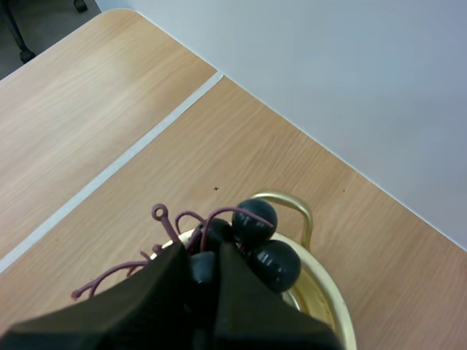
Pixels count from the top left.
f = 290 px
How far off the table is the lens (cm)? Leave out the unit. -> 28.7
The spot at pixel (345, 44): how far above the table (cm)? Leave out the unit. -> 13.3
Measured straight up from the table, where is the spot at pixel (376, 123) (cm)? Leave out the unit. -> 8.1
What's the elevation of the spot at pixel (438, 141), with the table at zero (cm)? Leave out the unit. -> 10.2
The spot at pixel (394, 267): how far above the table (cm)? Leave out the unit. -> 0.0
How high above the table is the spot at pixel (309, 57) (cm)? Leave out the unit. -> 10.4
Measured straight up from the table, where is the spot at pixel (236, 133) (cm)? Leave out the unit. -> 0.0
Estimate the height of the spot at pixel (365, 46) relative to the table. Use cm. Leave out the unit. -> 14.0
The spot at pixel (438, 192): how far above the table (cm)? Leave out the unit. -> 5.1
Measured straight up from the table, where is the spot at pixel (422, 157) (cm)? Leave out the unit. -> 7.7
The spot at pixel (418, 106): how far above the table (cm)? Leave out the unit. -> 12.0
